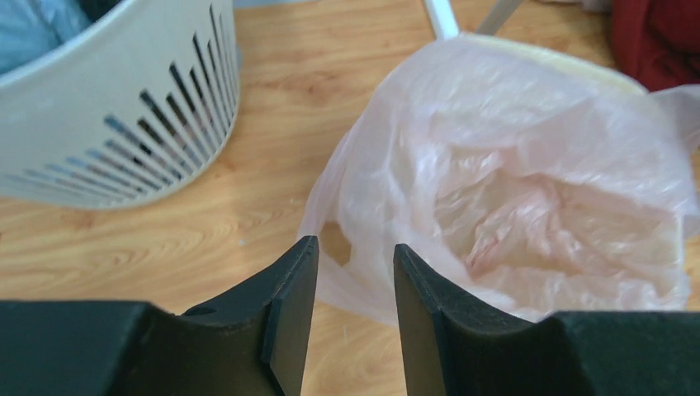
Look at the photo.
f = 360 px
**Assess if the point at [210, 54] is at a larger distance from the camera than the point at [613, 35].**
Nope.

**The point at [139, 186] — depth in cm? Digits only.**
35.1

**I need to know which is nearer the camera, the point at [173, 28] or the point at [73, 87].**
point at [73, 87]

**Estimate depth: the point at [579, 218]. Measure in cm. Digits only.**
28.9

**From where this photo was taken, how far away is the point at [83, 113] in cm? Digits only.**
21.1

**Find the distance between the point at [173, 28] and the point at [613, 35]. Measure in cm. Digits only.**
65.6

